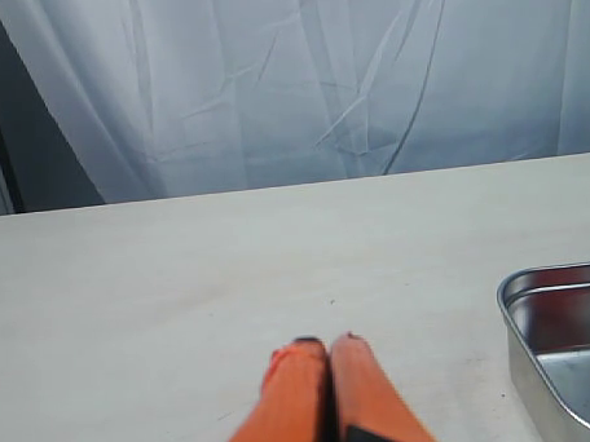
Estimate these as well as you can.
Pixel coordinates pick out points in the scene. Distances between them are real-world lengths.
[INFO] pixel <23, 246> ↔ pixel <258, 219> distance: 228 millimetres.
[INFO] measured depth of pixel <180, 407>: 415 millimetres.
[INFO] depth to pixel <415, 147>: 800 millimetres.
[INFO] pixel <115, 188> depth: 833 millimetres.
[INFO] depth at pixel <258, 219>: 644 millimetres.
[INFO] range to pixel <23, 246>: 637 millimetres.
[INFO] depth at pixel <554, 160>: 715 millimetres.
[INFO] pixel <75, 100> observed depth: 780 millimetres.
